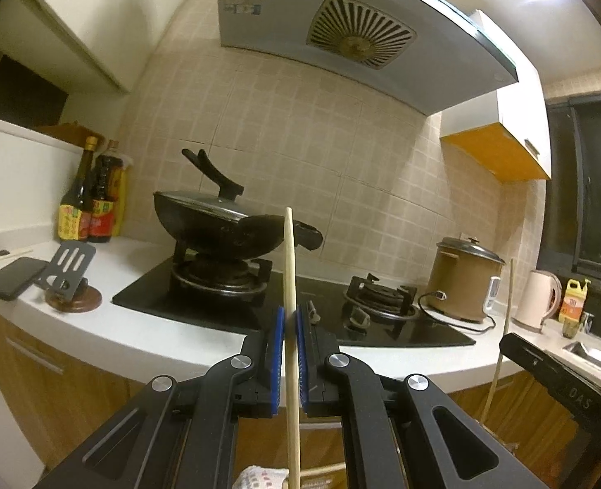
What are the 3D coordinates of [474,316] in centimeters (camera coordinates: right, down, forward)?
(56.2, 22.5, 65.6)

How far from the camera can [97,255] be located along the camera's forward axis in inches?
17.84

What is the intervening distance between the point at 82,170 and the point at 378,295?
819mm

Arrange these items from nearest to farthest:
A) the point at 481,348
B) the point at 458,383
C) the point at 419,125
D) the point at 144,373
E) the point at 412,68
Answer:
the point at 144,373
the point at 458,383
the point at 481,348
the point at 412,68
the point at 419,125

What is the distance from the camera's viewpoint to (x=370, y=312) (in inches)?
22.29

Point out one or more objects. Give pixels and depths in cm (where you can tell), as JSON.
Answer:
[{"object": "upright pale wooden chopstick", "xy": [291, 265]}, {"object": "phone stand", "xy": [70, 277]}, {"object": "white counter", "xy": [134, 331], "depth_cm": 24.7}, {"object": "lidded wok", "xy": [217, 224], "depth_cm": 40.6}, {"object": "kettle", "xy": [537, 300]}]

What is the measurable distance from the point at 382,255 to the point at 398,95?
25.68 inches

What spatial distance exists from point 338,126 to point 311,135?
0.362ft

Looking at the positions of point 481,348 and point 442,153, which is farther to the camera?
point 442,153

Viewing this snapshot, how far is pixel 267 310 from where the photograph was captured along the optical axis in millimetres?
443

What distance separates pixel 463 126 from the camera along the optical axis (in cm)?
80.6

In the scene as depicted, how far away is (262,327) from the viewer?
1.217ft

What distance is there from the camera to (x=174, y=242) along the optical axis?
770 millimetres

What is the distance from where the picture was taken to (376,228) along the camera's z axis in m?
0.93

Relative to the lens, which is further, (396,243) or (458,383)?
(396,243)

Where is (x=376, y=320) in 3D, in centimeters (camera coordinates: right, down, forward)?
(16.6, 16.3, 51.9)

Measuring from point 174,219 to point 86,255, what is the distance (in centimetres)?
19.1

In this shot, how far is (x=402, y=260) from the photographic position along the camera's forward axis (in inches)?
38.21
